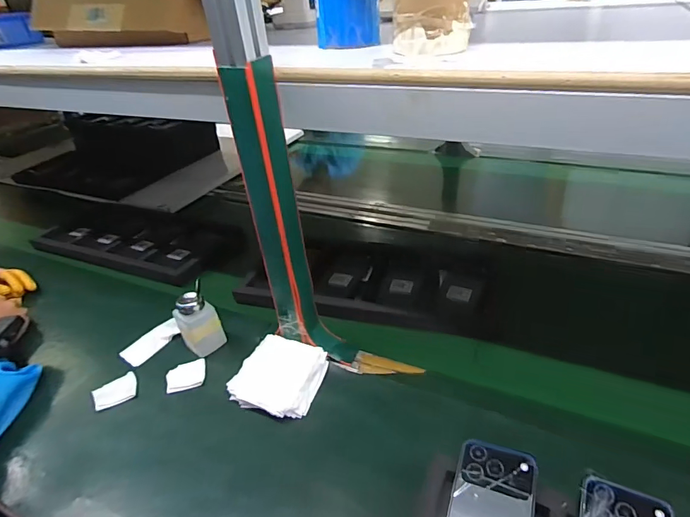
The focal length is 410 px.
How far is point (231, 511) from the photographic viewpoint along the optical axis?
47.7 cm

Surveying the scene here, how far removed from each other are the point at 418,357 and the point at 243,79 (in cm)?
45.2

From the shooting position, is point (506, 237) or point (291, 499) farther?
point (506, 237)

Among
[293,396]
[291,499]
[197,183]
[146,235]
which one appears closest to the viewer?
[291,499]

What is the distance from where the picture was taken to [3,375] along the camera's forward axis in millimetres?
604

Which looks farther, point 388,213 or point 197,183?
point 197,183

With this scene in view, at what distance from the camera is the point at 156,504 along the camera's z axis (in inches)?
19.24

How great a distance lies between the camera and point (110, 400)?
0.612m

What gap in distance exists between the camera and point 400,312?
720mm

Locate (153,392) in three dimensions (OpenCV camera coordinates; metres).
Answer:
(-0.283, 0.201, 0.620)

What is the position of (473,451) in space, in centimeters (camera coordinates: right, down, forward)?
(13.5, 20.3, 42.2)

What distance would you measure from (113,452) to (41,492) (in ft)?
0.285

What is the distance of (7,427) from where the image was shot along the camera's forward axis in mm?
585

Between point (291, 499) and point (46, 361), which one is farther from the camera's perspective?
point (46, 361)

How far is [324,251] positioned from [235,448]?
44.8cm

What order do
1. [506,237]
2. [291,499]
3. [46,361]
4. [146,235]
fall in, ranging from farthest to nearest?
[146,235], [506,237], [46,361], [291,499]

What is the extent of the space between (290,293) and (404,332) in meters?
0.210

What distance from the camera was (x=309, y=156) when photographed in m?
2.127

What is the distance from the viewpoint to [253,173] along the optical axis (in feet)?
1.642

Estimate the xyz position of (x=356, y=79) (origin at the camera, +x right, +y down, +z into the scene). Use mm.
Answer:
(13, -182, 429)

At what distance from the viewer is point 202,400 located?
23.83 inches

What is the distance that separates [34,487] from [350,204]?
0.812 m

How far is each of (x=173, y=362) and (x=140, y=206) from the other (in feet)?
2.133
